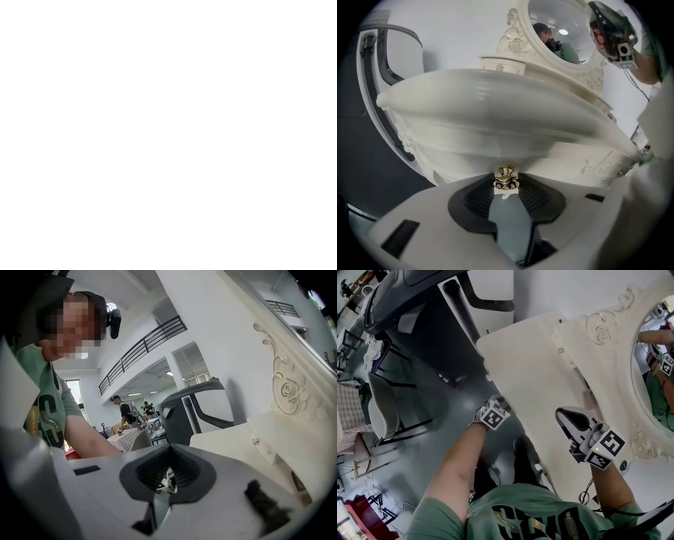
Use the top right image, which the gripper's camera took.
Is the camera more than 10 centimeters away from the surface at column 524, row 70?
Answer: yes
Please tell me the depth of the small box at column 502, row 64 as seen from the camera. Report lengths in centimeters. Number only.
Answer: 23.0
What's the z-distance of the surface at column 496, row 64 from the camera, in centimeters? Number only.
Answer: 23.1
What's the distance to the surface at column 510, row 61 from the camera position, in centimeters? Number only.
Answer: 22.3
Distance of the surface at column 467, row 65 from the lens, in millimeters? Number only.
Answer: 301
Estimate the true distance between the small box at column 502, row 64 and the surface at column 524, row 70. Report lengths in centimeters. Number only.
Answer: 9.6
